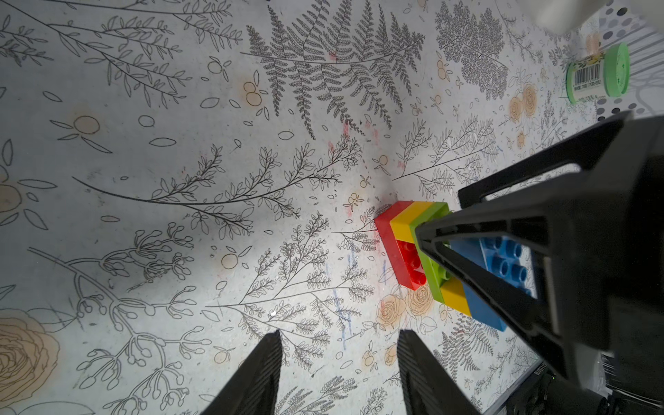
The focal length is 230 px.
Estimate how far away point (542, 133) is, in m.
0.335
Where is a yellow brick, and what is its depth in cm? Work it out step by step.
Pixel: (399, 223)
Edge pixels: (398, 239), (416, 201)
Span in the image = sqrt((416 - 398)^2 + (239 - 201)^2) = 42 px
Physical span: about 3.2 cm
Depth = focal length * physical span / span in the image = 230 * 3.2 / 42 = 17.5 cm
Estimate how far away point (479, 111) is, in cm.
25.7
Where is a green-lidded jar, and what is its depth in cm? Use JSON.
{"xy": [598, 75], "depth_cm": 33.4}
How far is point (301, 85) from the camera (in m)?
0.157
